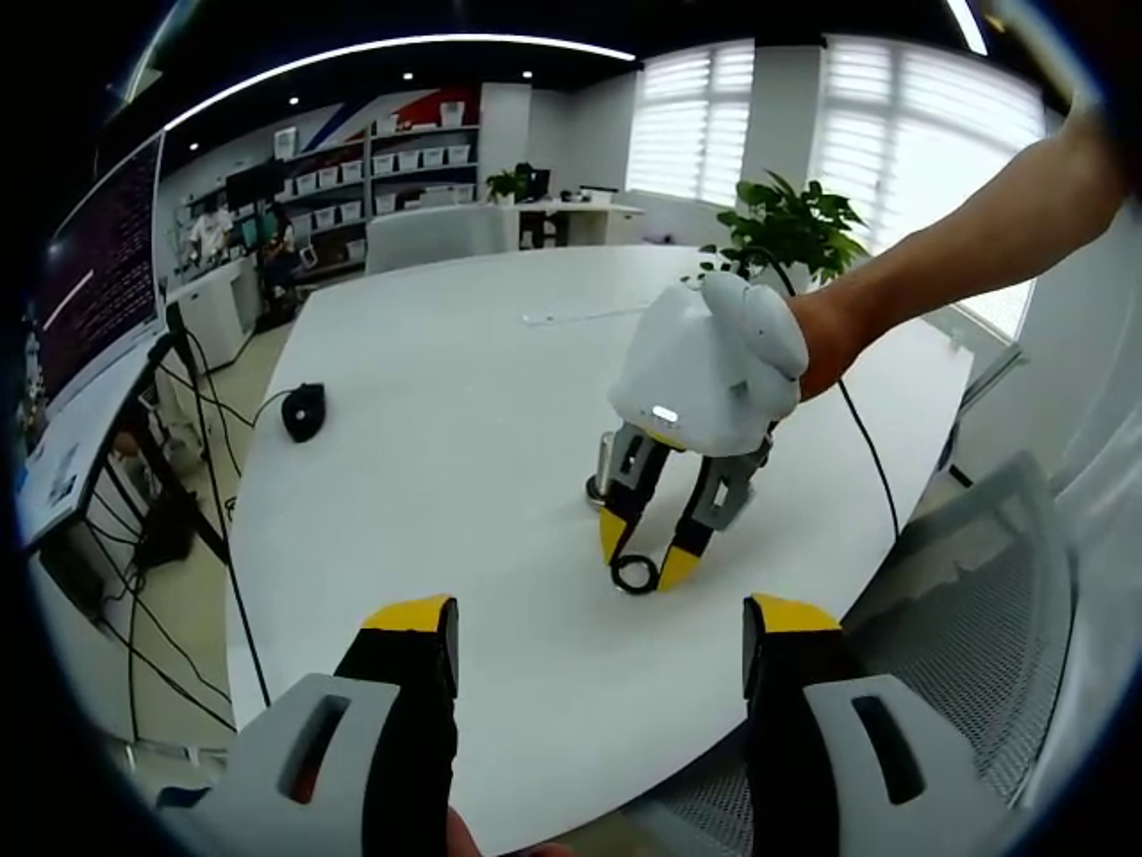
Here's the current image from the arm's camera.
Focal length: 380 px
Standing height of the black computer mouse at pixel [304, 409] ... 0.033 m
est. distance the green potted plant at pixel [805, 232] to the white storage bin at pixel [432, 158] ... 4.013 m
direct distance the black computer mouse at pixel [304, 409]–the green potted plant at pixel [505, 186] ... 2.894 m
